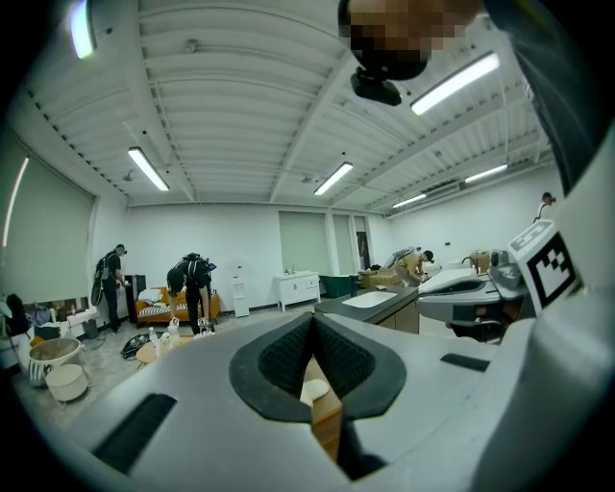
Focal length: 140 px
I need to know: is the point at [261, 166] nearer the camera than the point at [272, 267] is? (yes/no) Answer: yes
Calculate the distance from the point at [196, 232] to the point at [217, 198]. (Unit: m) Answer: 0.9
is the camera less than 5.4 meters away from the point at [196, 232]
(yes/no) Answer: yes
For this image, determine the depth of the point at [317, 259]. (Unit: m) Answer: 4.2
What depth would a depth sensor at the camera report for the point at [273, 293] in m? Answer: 3.4
